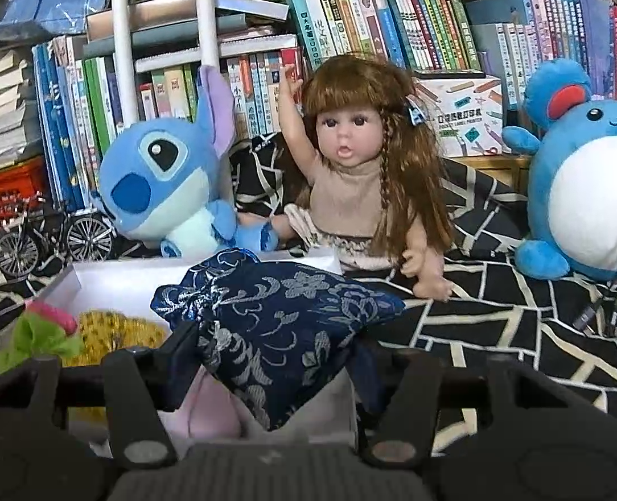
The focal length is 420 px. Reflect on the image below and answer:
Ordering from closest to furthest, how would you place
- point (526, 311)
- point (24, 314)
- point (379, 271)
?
1. point (24, 314)
2. point (526, 311)
3. point (379, 271)

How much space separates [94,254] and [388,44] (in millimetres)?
467

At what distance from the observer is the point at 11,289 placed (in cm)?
44.6

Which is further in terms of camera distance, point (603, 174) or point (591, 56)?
point (591, 56)

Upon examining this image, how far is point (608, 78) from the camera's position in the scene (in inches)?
18.10

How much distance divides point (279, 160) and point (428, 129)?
0.599 feet

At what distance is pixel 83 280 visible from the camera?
430 mm

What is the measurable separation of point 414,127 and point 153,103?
32.2 centimetres

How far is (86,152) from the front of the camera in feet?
1.614

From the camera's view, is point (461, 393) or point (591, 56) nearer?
point (461, 393)

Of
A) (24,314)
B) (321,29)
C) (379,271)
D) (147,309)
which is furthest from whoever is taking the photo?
(321,29)

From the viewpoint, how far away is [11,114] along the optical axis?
42.7 cm

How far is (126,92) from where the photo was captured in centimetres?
45.3

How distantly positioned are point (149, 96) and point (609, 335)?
0.570 meters

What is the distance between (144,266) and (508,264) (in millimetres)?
390

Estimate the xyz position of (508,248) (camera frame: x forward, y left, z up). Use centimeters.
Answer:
(43.9, -22.4, 0.0)

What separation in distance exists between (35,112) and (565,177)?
2.051ft

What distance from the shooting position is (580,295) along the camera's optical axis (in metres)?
0.356

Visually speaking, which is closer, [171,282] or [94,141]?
[171,282]

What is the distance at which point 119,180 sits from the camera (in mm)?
384

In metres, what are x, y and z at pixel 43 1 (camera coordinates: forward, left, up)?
(0.539, 0.455, 0.433)

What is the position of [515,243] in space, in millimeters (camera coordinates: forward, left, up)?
(437, -233, 6)

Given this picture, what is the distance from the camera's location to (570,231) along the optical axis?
0.355 m
